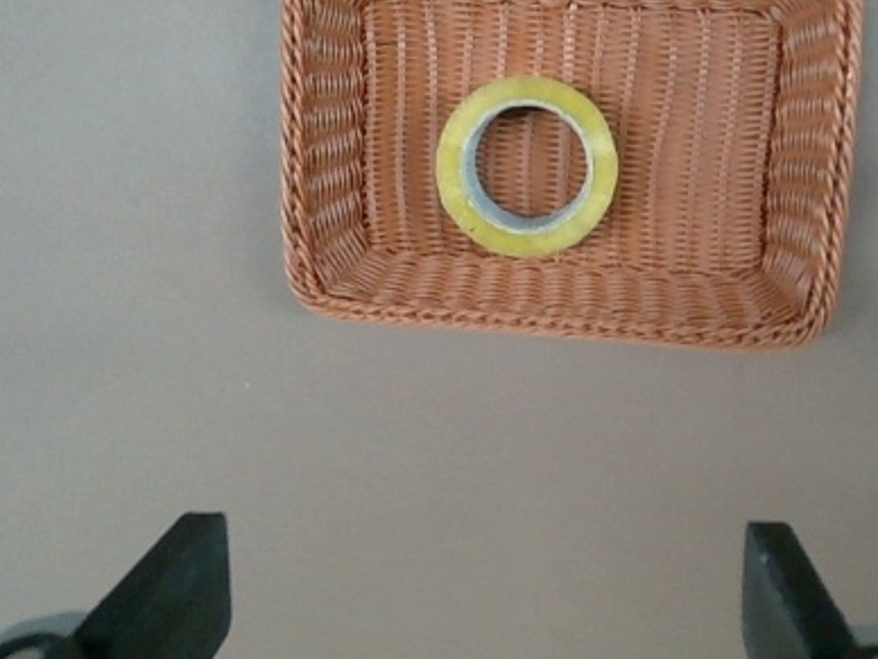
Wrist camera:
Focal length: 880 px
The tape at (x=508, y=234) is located 38.6 cm from the end effector's fingertips.
